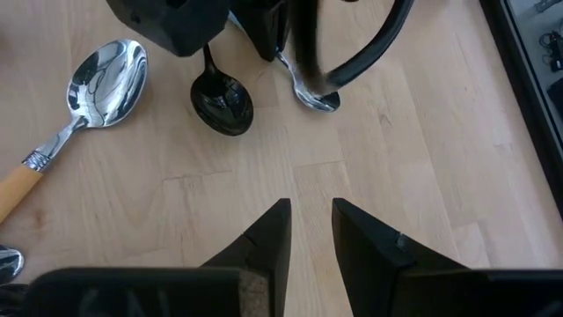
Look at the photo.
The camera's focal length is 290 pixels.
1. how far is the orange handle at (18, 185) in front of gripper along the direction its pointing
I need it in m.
0.045 meters.
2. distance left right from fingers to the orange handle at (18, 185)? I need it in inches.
6.1 inches to the left.
